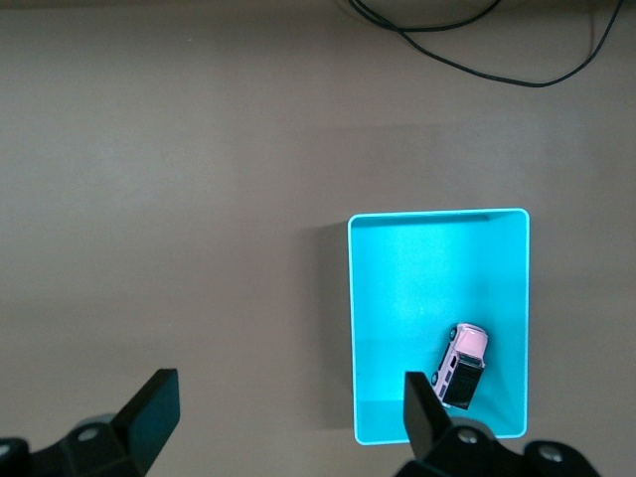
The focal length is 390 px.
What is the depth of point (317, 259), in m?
0.567
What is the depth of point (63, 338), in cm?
57.4
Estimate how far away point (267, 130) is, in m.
0.554
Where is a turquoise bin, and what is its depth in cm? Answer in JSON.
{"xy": [429, 272], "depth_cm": 57.0}
